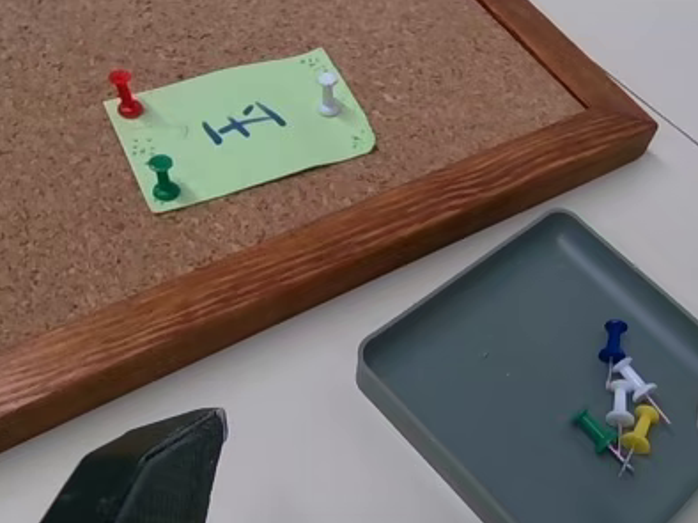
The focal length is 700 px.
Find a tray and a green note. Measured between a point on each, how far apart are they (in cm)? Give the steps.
Tray: pixel (550, 394), depth ≈ 20.1 cm
Green note: pixel (243, 130), depth ≈ 21.9 cm
Difference across the image ≈ 12.4 cm
Depth difference = 21.9 - 20.1 = 1.8 cm
Straight-line distance = √(difference across the image² + depth difference²) = √(12.4² + 1.8²) = 12.5 cm
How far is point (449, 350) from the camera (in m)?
0.202
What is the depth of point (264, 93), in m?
0.229
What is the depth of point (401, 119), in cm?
23.2
